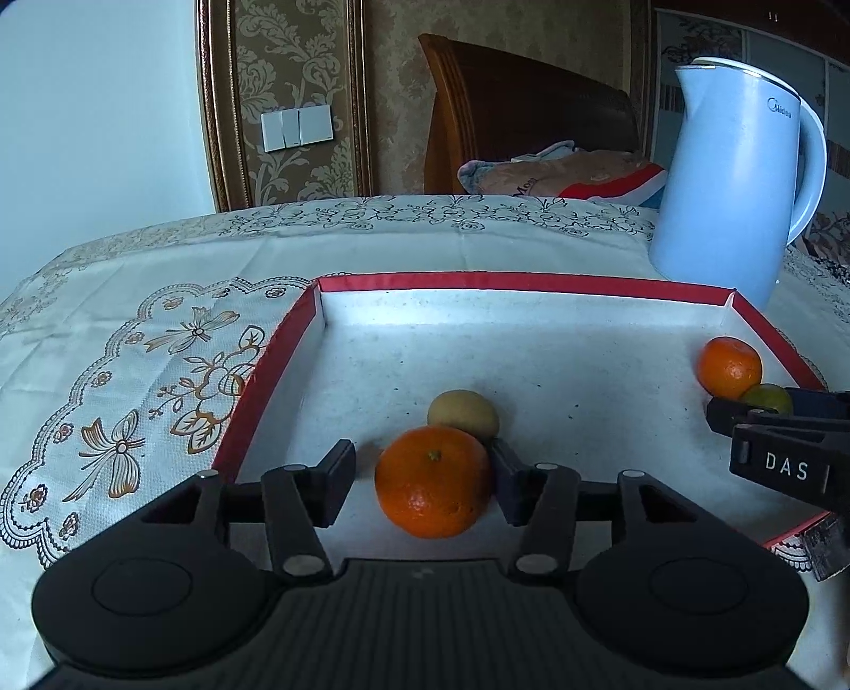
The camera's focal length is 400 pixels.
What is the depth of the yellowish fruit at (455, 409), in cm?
17.5
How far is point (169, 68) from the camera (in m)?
0.52
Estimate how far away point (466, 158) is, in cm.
102.6
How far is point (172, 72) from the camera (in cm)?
52.4
